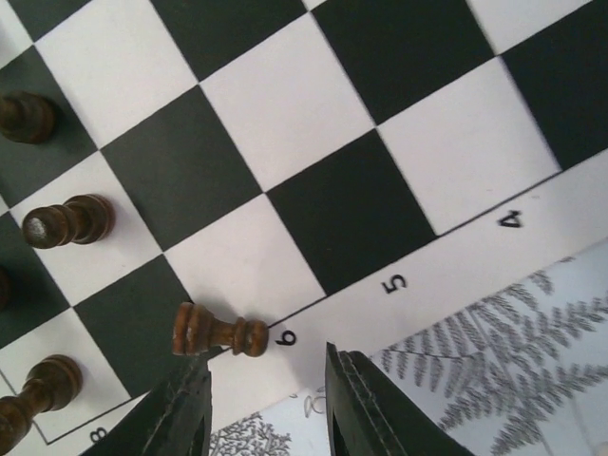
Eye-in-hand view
In the camera picture, the jaws need to travel toward the board at (353,157) by going up.
Centering the tool tip on the board at (353,157) calls for a sideways translation of 2 cm right.
In the eye-in-hand camera, the up/down gap between the gripper's aim and the dark pawn at (18,114) is 5 cm up.
